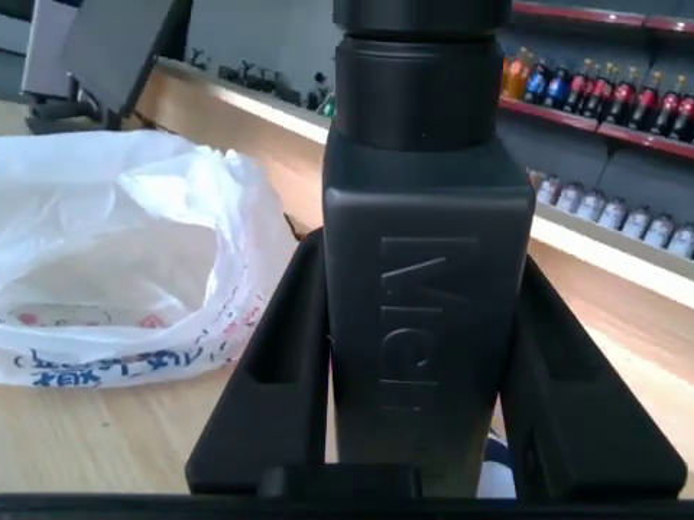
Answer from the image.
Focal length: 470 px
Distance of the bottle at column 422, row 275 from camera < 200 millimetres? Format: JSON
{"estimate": true}
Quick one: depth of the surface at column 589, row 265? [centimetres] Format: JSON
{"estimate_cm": 47.4}
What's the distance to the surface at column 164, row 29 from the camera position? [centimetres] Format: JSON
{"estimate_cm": 68.7}
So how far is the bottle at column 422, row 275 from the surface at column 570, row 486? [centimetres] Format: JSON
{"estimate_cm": 3.8}
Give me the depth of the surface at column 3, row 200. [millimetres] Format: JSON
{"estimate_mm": 389}
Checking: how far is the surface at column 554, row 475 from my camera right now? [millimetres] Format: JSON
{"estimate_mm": 66}
